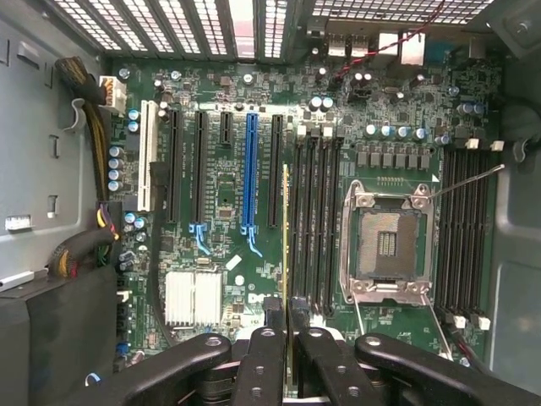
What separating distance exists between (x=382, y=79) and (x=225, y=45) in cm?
13.0

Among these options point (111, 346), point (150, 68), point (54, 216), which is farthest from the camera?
point (150, 68)

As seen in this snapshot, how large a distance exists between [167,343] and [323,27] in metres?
0.278

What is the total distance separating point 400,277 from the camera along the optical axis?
0.276m

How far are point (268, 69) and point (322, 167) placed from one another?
0.091 meters

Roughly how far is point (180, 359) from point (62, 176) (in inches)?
7.32

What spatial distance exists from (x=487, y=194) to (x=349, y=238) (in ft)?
0.398

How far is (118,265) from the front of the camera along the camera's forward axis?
0.268m

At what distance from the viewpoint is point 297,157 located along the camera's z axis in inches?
10.68

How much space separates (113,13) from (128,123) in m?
0.086

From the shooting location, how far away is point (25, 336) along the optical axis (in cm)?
15.7

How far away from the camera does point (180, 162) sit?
0.885ft

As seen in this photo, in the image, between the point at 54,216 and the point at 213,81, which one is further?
the point at 213,81

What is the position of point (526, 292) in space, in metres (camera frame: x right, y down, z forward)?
(0.192, 0.064, 0.246)

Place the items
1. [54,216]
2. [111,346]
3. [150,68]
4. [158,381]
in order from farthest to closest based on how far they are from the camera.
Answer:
[150,68] → [111,346] → [54,216] → [158,381]

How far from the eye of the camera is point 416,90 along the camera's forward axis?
10.80 inches

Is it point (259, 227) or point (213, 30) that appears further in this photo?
point (259, 227)

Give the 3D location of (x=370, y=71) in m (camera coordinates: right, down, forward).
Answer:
(0.083, -0.111, 0.272)

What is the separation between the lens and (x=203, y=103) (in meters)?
0.271

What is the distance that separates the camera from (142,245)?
273 millimetres

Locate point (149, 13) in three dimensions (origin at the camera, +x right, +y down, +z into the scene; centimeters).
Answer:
(-7.3, -11.8, 20.0)

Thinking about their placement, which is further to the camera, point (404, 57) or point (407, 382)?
point (404, 57)

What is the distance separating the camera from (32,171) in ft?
0.632
